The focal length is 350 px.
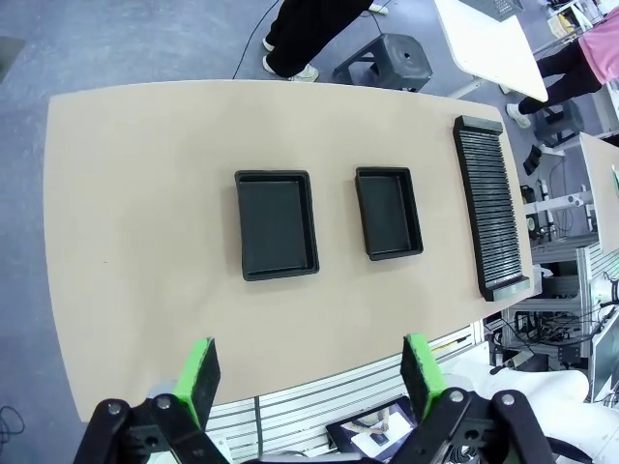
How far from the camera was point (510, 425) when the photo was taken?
78 millimetres

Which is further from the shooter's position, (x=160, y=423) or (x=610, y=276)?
(x=610, y=276)

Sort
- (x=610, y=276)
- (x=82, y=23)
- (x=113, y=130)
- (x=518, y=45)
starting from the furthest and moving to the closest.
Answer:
(x=610, y=276)
(x=82, y=23)
(x=518, y=45)
(x=113, y=130)

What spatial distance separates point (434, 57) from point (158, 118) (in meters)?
2.17

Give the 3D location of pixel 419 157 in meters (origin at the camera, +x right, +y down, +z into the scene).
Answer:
(0.259, -0.188, 0.783)

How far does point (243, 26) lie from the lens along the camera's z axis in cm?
157.4

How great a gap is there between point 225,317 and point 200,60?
4.533ft

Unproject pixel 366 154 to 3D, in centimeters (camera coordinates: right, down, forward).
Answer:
(12.0, -17.6, 72.5)

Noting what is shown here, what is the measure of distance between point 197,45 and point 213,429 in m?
1.61

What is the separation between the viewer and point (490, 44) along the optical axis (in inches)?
39.56

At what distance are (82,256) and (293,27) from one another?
1.24 m

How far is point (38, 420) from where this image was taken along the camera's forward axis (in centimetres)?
101.9

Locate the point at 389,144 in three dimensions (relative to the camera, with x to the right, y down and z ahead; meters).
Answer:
(0.179, -0.207, 0.752)

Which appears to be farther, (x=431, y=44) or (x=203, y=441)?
(x=431, y=44)

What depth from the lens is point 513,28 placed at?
111.4cm

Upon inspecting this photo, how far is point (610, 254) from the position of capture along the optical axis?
4.957 ft

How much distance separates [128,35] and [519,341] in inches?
108.29

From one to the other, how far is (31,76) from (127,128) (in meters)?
1.27

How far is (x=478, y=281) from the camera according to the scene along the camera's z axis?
817 mm

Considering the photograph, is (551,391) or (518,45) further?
(518,45)

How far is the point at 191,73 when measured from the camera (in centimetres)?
144.7

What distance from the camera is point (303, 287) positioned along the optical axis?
25.21 inches

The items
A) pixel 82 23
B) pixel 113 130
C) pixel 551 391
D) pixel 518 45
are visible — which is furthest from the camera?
pixel 82 23
